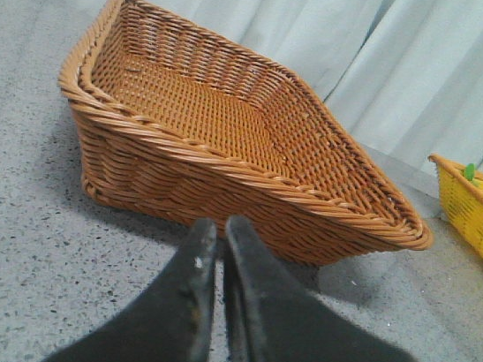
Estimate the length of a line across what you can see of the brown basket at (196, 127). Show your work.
Physical span ≈ 22.9 cm
Edge pixels: (60, 74), (431, 240)
Apparent span = √((431 - 60)² + (240 - 74)²) = 406 px
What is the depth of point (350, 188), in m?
0.34
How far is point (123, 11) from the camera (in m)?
0.45
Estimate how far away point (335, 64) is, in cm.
65.0
